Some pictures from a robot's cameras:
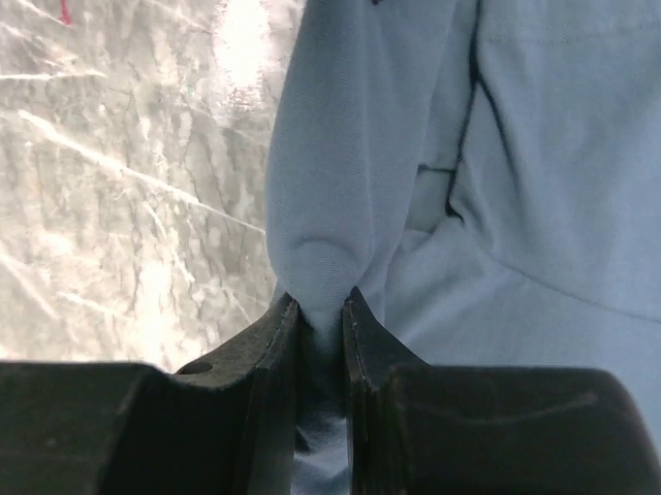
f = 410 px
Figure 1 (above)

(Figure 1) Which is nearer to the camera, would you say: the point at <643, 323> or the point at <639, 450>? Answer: The point at <639, 450>
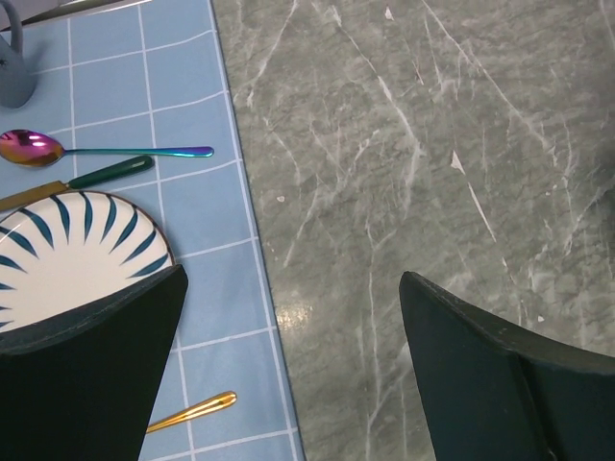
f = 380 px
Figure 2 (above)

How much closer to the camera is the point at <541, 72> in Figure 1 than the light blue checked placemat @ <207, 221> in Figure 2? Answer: 7.2 inches
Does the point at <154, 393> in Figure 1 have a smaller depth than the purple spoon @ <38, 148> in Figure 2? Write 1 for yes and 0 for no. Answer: 1
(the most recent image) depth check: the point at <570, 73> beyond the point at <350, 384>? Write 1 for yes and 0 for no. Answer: 1
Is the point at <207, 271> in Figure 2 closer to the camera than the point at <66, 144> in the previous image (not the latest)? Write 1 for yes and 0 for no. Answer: 0
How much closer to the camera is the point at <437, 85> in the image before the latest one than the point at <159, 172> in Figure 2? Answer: 7.8 inches
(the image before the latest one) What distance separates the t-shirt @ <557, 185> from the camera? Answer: Around 6.9 inches
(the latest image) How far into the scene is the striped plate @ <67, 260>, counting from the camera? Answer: Around 13.6 inches
